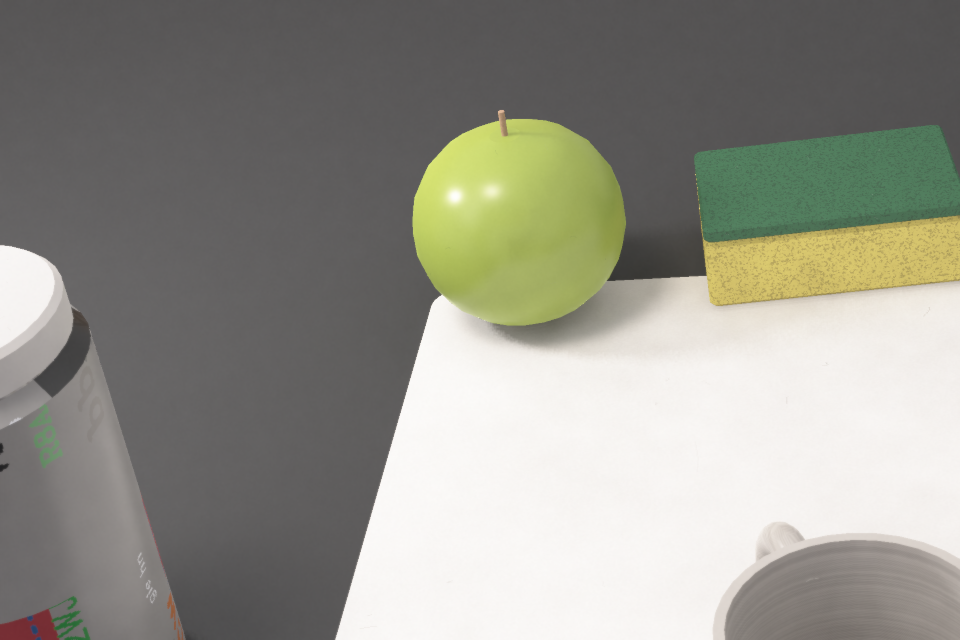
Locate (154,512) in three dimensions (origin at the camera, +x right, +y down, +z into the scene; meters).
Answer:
(-0.119, 0.071, 0.707)

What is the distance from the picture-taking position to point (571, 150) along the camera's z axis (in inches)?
29.12

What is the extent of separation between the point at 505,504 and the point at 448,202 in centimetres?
12.5

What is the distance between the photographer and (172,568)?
67.8cm

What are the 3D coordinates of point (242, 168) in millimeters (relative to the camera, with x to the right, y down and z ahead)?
(-114, -73, 930)

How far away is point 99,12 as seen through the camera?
112.6cm

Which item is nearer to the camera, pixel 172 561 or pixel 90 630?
pixel 90 630

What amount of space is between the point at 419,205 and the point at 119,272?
17.9cm

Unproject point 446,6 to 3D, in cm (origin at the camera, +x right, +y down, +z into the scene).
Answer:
(-1.8, -17.2, 105.7)

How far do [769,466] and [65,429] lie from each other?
0.829ft

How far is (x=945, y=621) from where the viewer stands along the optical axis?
512mm

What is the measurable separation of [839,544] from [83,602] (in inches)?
8.72

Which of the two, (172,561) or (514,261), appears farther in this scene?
(514,261)

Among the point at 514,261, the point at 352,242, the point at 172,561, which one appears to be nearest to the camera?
the point at 172,561

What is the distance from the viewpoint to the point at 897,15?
96.3cm

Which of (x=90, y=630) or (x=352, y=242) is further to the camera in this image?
(x=352, y=242)

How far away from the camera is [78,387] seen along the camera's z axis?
552mm

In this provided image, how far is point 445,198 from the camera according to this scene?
735mm

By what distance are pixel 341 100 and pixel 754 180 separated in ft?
0.918

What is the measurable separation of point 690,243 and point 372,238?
14.3 centimetres

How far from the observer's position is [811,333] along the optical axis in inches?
29.04

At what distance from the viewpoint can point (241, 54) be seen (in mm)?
1044

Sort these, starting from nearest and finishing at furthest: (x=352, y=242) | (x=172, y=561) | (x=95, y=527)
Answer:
(x=95, y=527) < (x=172, y=561) < (x=352, y=242)
